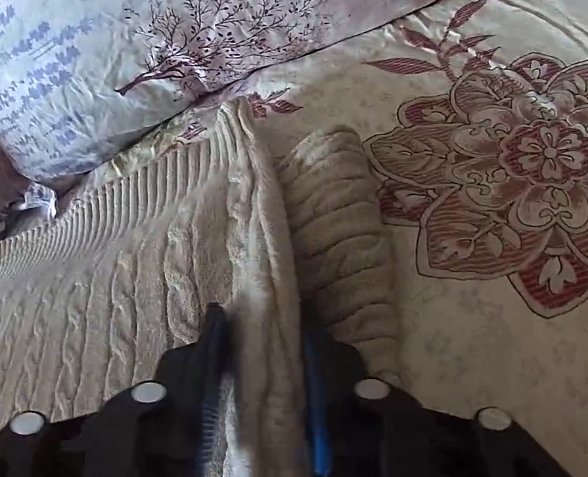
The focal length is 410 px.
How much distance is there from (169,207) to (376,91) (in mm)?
115

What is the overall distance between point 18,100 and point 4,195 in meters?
0.107

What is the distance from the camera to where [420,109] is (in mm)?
174

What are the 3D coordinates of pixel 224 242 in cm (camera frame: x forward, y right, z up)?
(13.7, -2.4, -0.1)

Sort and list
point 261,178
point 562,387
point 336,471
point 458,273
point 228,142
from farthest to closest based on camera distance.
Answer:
point 228,142
point 261,178
point 458,273
point 562,387
point 336,471

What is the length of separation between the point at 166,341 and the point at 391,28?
0.709 ft

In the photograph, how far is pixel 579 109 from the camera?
0.441ft

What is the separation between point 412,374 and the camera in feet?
0.362

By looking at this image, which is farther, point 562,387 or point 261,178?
point 261,178

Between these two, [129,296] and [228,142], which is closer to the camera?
[129,296]

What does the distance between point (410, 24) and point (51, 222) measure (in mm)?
285

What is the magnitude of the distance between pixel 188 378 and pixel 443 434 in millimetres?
56

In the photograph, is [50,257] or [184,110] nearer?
[50,257]

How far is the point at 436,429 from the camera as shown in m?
0.069

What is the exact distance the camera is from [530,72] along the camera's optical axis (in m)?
0.158

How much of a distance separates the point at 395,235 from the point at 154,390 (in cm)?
9.7

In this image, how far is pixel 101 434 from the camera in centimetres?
6.4

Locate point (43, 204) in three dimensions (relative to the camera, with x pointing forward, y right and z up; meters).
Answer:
(0.277, -0.198, 0.025)

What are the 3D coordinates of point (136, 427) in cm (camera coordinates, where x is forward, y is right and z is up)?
(6.7, -2.9, -3.7)

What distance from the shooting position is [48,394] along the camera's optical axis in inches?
5.28

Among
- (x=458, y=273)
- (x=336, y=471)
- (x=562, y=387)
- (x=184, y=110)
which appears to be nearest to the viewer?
(x=336, y=471)

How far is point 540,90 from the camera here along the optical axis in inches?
5.93

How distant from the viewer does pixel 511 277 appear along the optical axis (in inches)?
4.53
